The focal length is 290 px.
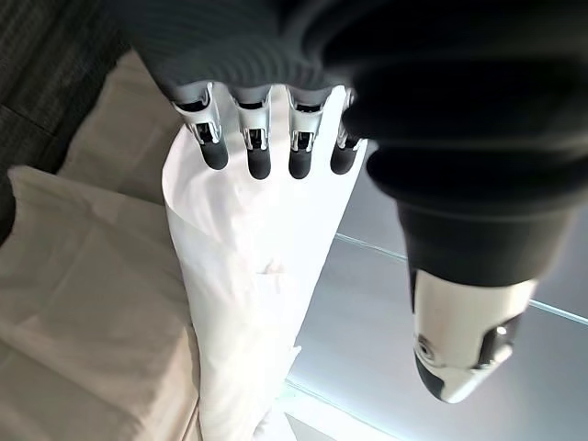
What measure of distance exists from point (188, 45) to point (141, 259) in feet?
1.260

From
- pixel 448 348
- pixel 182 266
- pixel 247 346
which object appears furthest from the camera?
pixel 247 346

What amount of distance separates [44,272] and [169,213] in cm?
23.3

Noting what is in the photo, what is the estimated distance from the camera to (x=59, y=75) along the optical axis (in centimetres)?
58.5

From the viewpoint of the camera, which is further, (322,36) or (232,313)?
(232,313)

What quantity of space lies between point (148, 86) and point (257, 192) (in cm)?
24.5

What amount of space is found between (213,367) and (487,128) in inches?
17.12

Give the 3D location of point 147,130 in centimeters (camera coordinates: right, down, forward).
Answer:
(-23.2, -16.1, 43.8)

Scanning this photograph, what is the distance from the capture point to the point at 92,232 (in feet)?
1.304

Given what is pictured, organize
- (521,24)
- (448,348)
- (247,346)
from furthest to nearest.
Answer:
(247,346), (448,348), (521,24)

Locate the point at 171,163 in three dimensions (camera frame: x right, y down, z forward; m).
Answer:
(-0.161, -0.091, 0.361)

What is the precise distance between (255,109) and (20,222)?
47.1 cm

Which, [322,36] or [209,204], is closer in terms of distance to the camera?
[322,36]

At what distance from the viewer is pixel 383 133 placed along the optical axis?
0.061 metres

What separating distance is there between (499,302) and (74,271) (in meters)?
0.484

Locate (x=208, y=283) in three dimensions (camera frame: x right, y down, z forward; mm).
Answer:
(-110, 56, 342)

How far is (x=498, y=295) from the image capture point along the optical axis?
68 mm

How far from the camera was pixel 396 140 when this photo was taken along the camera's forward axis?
6.0 cm

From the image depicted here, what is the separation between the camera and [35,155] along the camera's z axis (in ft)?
1.969

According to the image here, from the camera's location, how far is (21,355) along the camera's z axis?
14.67 inches

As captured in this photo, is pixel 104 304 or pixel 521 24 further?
pixel 104 304

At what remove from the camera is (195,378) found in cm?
43.1

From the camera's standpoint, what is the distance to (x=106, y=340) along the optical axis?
0.376m
